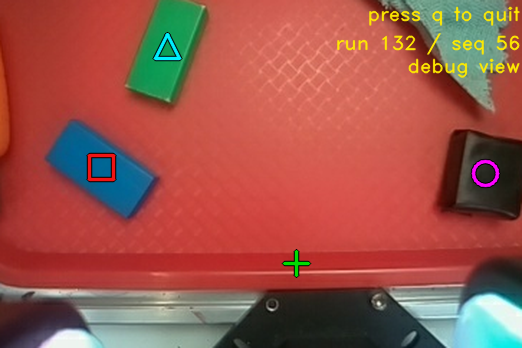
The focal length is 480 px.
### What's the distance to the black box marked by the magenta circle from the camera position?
Roughly 10.5 in.

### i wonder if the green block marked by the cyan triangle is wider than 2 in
No.

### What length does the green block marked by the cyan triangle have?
Roughly 2.4 in.

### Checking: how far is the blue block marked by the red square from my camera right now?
Roughly 10.7 in.

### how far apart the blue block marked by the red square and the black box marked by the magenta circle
Roughly 8.7 in.

